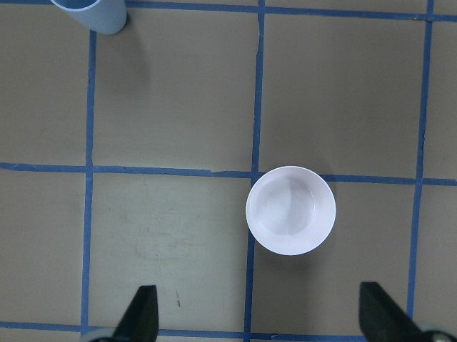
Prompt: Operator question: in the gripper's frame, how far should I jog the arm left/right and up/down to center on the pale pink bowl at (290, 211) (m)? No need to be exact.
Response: It's 0.07 m to the right and 0.03 m down.

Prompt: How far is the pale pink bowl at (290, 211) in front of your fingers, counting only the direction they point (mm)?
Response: I'd say 312 mm.

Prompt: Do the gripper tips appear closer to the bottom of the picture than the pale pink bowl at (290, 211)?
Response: Yes.

